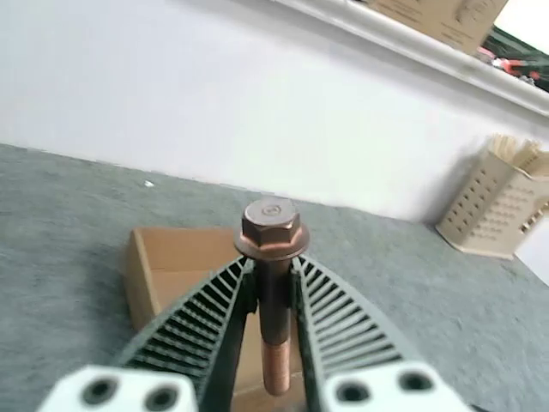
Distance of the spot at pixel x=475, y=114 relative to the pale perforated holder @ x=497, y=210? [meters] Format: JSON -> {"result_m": 0.155}
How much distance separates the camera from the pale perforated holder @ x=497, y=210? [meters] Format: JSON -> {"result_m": 0.610}
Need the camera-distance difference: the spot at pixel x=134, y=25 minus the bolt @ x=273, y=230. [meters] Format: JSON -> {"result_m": 0.282}
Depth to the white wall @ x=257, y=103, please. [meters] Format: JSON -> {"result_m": 0.478}
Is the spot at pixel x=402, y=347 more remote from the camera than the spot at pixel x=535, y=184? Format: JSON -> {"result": false}
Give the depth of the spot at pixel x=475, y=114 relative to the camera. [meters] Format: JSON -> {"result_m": 0.581}
